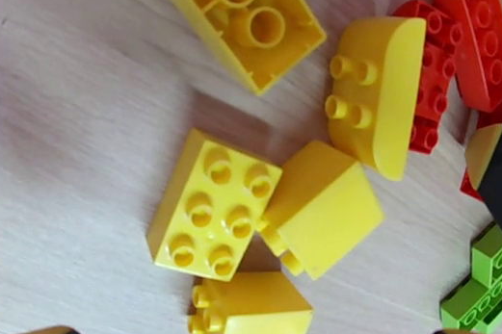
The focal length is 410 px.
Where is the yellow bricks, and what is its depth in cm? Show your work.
Pixel: (216, 214)
Endpoints: (182, 271), (236, 150)
Span in pixels = √((236 - 182)² + (271 - 150)²) = 133 px
Actual span ≈ 4.6 cm
Depth = focal length · actual span / span in pixels = 410 · 4.6 / 133 = 14.2 cm
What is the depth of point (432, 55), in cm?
15.5
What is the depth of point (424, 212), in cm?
21.2
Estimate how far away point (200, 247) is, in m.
0.14
